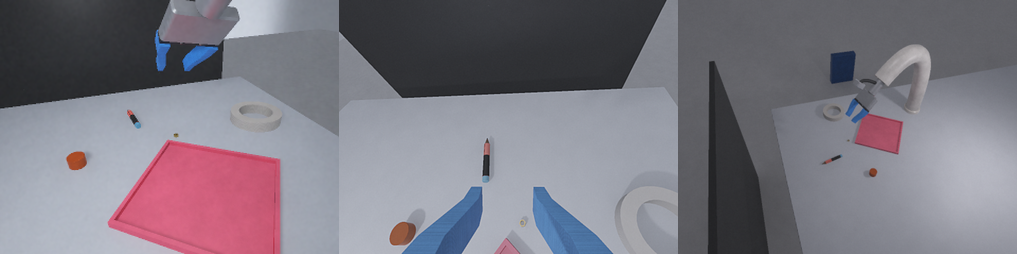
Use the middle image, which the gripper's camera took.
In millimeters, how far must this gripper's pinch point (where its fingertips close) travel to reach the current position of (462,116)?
341

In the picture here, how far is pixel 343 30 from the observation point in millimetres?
570

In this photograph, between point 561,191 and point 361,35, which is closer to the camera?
point 561,191

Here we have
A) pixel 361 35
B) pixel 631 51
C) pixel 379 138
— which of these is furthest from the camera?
pixel 361 35

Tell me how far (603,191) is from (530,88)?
0.493m

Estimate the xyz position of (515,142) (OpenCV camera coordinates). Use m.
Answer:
(0.015, 0.036, 0.359)

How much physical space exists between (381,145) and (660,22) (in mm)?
2688

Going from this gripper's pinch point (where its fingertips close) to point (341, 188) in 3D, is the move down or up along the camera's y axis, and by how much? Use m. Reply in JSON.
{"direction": "down", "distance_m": 0.080}

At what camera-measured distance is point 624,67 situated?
54.3cm

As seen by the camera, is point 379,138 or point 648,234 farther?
point 379,138

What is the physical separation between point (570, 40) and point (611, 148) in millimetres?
368

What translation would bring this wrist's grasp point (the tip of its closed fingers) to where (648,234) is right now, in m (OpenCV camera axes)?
(0.204, 0.091, 0.087)

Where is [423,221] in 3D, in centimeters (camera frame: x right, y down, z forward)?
(-15.8, 17.6, 29.1)

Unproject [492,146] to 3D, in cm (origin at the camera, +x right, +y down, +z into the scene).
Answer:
(-3.8, 4.6, 36.3)

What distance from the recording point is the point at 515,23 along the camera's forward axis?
477mm

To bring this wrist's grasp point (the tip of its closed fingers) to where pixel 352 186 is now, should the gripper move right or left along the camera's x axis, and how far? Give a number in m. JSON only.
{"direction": "left", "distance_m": 0.365}

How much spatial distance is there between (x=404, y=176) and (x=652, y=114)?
57.1cm

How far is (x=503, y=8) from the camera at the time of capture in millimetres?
450

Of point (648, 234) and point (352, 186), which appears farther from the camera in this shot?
point (352, 186)

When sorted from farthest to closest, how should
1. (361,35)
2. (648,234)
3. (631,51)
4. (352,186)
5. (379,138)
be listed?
(361,35)
(631,51)
(379,138)
(352,186)
(648,234)

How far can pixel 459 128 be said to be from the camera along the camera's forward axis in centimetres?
41.5

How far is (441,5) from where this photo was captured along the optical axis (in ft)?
1.527

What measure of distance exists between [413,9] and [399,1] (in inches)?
1.54

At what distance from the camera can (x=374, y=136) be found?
1.495 feet

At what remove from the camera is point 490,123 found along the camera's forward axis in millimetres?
408

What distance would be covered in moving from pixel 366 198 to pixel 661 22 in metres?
2.741

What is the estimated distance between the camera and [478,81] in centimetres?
67.5
